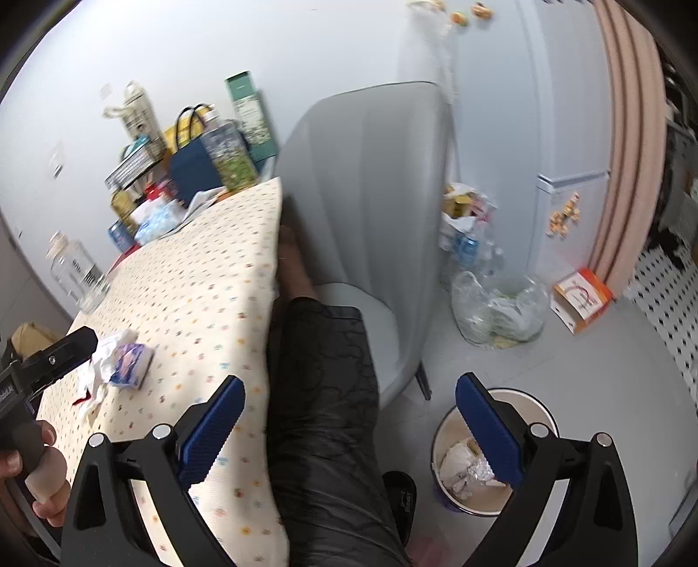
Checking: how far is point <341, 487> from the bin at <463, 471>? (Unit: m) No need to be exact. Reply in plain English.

Just about 0.43 m.

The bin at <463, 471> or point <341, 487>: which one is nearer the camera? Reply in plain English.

Pretty sure it's point <341, 487>.

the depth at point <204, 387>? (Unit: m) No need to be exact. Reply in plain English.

Looks like 0.20 m.

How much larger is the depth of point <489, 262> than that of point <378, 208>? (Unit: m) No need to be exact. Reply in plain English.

About 0.47 m further away.

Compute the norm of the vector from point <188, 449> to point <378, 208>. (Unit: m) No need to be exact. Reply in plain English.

~0.47 m

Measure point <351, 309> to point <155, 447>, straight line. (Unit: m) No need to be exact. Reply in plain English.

Somewhere around 0.54 m.

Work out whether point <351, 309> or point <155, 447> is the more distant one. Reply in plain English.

Point <351, 309> is more distant.

